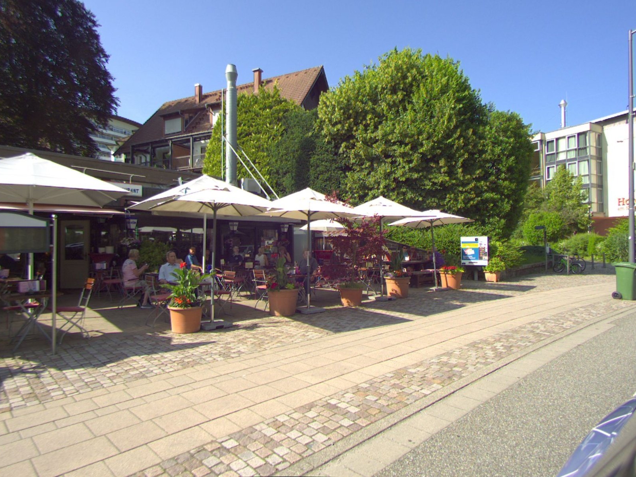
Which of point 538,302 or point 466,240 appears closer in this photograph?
point 538,302

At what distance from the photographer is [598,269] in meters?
21.2

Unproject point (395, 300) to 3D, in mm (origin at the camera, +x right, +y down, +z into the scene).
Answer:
(1847, 1445, 9706)

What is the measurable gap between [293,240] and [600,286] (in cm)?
1055

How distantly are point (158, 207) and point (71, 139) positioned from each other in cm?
3279

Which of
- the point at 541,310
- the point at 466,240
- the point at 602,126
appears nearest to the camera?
the point at 541,310

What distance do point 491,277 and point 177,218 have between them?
11220 mm

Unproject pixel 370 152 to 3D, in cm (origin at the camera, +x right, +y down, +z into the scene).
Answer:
(234, -374, 1794)

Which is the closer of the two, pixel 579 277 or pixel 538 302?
pixel 538 302

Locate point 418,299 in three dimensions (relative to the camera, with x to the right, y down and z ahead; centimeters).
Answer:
(248, 145, 1004)

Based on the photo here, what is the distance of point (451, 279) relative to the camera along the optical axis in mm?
12422

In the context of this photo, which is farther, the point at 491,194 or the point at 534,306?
the point at 491,194

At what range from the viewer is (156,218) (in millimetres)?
11729

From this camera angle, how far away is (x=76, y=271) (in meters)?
11.7

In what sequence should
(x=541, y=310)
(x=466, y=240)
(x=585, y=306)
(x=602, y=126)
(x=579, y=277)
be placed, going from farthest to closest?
(x=602, y=126)
(x=579, y=277)
(x=466, y=240)
(x=585, y=306)
(x=541, y=310)

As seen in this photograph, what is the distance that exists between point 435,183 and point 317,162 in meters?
5.50

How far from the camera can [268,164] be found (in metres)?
20.2

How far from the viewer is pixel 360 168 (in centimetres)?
1854

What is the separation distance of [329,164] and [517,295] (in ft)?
34.5

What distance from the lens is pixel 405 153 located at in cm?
1728

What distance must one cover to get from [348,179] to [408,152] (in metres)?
2.89

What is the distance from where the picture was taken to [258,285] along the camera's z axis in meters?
8.67

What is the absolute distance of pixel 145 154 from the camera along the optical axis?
3366cm
